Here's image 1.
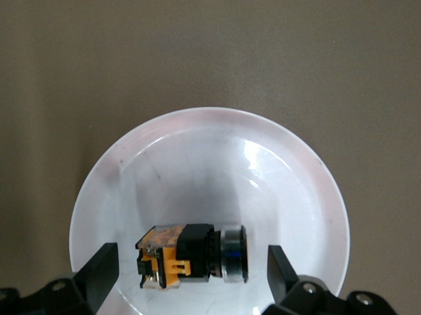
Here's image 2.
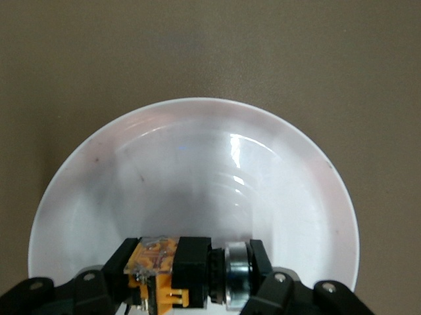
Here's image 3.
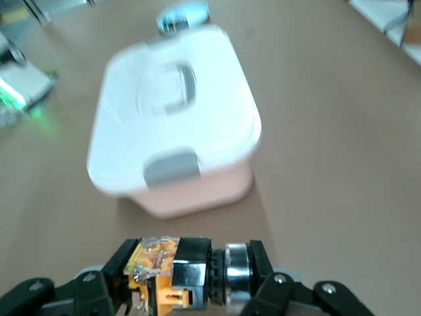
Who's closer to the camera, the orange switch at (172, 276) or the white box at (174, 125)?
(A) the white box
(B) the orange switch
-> (B)
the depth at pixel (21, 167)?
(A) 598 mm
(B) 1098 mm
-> (A)
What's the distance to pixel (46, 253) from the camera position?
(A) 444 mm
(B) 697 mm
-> (A)
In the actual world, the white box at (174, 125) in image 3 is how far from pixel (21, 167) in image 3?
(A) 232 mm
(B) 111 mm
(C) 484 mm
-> (C)
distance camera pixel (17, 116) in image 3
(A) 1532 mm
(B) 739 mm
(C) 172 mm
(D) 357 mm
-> (B)
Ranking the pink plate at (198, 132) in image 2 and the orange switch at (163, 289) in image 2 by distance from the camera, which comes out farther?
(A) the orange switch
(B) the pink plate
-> (B)
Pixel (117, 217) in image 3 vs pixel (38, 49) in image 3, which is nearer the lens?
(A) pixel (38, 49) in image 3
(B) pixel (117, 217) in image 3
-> (B)
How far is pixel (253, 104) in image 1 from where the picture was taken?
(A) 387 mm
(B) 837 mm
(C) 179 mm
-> (C)
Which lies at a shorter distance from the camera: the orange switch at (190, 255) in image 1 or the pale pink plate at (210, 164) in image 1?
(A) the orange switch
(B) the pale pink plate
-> (A)
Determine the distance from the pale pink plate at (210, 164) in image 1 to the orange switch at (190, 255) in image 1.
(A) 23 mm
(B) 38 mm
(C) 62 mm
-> (C)
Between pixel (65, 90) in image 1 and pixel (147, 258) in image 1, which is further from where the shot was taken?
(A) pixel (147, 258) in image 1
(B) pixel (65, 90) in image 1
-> (B)
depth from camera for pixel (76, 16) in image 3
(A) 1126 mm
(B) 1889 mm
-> (A)
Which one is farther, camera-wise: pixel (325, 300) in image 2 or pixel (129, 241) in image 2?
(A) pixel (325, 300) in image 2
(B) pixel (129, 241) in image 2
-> (B)
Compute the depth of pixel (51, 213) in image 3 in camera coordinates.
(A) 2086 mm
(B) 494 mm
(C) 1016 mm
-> (B)
